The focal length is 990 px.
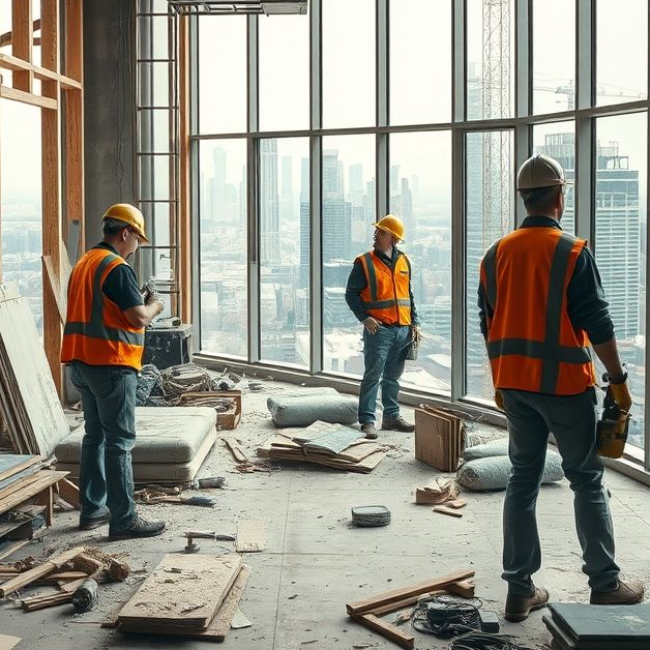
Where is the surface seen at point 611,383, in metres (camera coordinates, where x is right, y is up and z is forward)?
(1.29, -0.26, 4.62)

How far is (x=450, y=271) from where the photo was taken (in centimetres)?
928

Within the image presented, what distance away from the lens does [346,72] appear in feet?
32.7

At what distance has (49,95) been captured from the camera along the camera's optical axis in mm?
9034

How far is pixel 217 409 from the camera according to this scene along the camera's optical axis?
8.93 m

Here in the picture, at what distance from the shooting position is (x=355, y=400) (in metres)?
8.92

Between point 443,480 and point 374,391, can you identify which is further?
point 374,391

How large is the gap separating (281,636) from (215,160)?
7623 millimetres

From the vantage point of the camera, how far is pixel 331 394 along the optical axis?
936 cm

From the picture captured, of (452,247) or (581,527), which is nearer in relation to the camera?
(581,527)

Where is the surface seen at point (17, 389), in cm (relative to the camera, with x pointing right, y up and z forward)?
(-221, -47, 709)

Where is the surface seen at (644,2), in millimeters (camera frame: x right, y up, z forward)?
(2162, 2185, 6728)

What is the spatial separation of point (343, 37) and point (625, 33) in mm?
3673

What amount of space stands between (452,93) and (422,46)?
24.6 inches

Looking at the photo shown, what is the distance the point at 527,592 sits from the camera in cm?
478

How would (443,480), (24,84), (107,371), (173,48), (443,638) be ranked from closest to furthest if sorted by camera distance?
(443,638) → (107,371) → (443,480) → (24,84) → (173,48)

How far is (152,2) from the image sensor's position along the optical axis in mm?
10385

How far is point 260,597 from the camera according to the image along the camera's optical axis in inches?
197

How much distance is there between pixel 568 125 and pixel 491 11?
148 cm

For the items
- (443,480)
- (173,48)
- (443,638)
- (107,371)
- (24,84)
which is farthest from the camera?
(173,48)

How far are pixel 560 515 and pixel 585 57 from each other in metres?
3.42

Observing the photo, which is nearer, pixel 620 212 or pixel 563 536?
pixel 563 536

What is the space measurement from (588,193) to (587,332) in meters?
3.29
